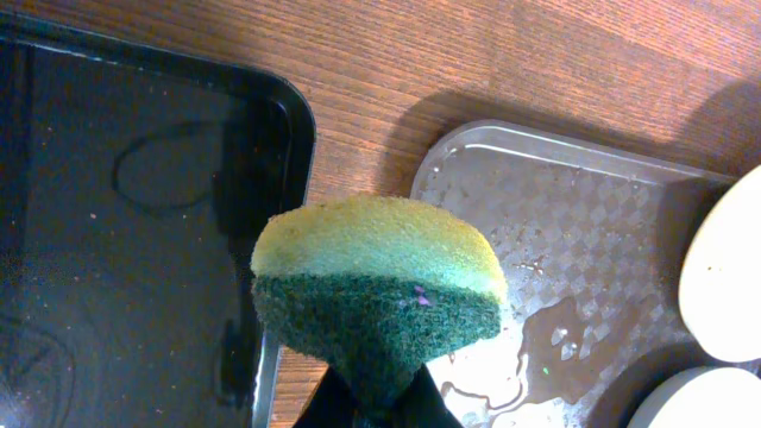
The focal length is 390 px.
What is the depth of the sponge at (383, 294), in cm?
8.2
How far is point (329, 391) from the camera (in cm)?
6.5
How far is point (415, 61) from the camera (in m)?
0.218
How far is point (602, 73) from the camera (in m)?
0.255
